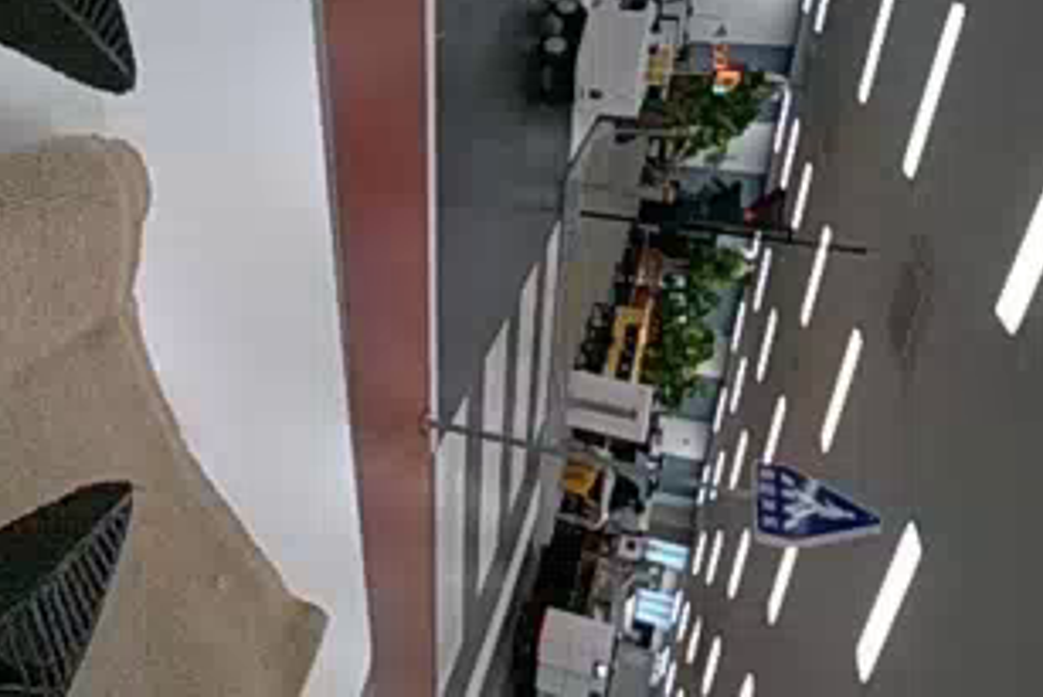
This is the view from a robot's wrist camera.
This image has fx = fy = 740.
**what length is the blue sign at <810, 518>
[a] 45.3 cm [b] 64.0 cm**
[a] 45.3 cm

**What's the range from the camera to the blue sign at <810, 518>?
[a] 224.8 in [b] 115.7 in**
[b] 115.7 in

